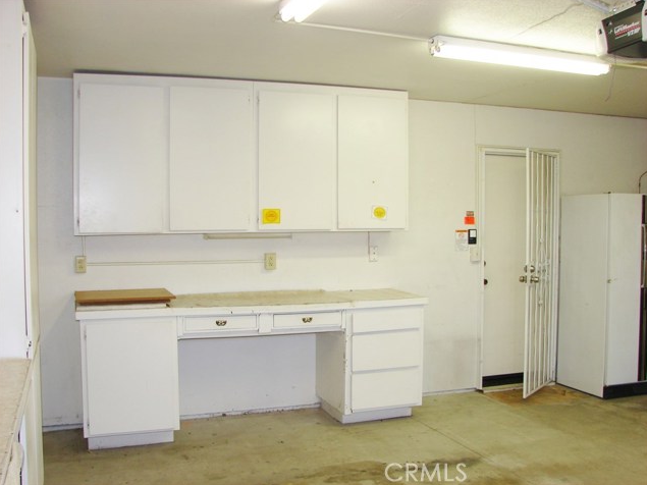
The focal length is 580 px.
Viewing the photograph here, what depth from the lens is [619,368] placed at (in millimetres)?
4701

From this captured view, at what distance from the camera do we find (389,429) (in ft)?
12.9

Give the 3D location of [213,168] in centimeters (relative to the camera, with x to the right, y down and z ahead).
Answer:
(-72, -48, 380)

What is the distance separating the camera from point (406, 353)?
158 inches

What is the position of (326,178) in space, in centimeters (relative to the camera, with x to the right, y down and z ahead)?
(2, -44, 404)

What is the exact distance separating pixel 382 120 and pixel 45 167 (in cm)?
232

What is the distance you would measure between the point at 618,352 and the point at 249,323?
3.07m

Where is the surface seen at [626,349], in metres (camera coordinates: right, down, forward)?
(2.47, 0.88, 4.73)

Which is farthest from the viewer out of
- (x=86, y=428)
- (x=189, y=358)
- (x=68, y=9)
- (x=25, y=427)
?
(x=189, y=358)

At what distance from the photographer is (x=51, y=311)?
382 centimetres

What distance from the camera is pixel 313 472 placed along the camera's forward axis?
3.24 metres

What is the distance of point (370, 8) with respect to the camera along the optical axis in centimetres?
270

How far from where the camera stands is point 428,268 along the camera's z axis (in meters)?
4.72

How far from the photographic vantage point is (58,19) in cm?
279

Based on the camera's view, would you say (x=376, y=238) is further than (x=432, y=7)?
Yes

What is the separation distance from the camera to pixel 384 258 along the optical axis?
457 cm

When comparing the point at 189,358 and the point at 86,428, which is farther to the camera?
the point at 189,358

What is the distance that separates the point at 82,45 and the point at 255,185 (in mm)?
1328

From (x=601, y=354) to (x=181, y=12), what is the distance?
13.2 ft

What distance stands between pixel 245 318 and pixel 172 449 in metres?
0.90

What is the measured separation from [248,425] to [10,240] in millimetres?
2164

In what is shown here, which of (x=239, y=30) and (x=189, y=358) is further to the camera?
(x=189, y=358)

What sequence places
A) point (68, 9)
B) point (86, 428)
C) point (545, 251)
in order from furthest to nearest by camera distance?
point (545, 251) > point (86, 428) > point (68, 9)
